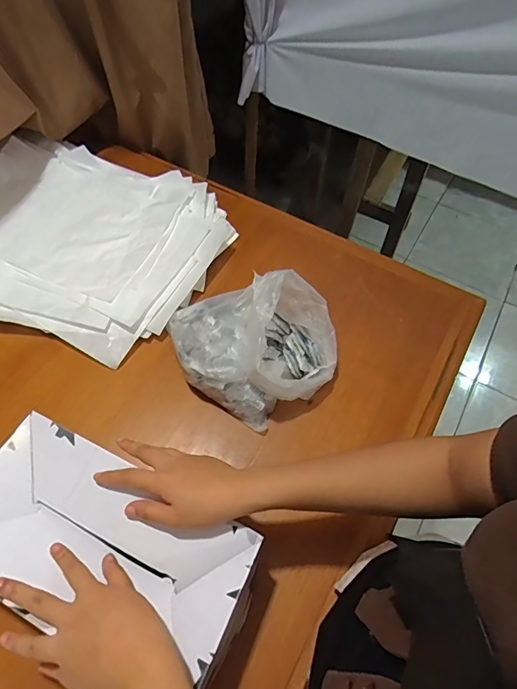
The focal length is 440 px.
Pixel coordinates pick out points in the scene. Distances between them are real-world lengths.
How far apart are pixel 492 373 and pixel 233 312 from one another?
1187 mm

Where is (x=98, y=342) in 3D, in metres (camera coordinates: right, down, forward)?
(-0.229, -0.003, 0.624)

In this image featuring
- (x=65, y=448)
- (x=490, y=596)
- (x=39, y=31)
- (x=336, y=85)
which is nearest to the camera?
(x=490, y=596)

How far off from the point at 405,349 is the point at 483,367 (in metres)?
0.947

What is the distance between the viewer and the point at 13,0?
1.993 feet

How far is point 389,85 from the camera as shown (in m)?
0.870

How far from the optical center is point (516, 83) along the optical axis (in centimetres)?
75.3

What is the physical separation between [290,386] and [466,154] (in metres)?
0.682

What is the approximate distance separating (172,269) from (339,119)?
0.573m

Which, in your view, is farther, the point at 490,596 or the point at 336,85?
the point at 336,85

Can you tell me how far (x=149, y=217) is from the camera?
73.3cm

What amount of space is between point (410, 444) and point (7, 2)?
769 mm

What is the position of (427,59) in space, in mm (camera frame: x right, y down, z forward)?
(303, -512, 784)

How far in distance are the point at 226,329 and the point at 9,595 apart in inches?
13.76

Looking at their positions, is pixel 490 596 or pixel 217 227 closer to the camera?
pixel 490 596

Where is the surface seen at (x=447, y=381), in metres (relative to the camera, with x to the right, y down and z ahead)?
(0.269, 0.052, 0.622)

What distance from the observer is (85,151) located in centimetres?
80.8

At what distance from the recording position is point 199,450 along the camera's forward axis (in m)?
0.568

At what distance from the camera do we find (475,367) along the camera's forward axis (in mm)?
1436

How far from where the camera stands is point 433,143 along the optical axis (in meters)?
0.904

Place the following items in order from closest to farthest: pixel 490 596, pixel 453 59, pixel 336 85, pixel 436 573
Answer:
pixel 490 596, pixel 436 573, pixel 453 59, pixel 336 85

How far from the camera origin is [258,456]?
567 mm
